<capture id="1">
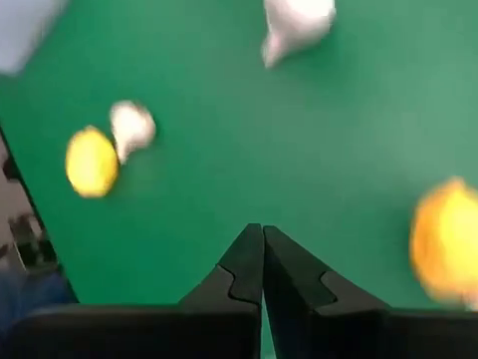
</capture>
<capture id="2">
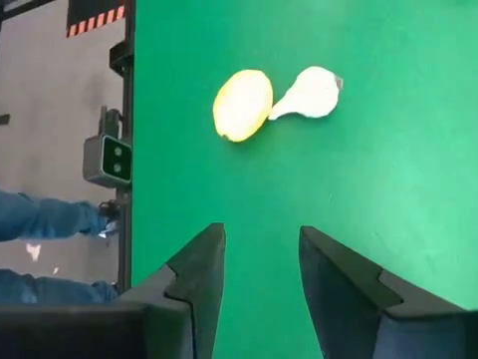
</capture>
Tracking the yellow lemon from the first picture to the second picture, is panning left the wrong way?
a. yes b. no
a
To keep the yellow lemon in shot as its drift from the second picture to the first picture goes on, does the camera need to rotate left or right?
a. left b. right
a
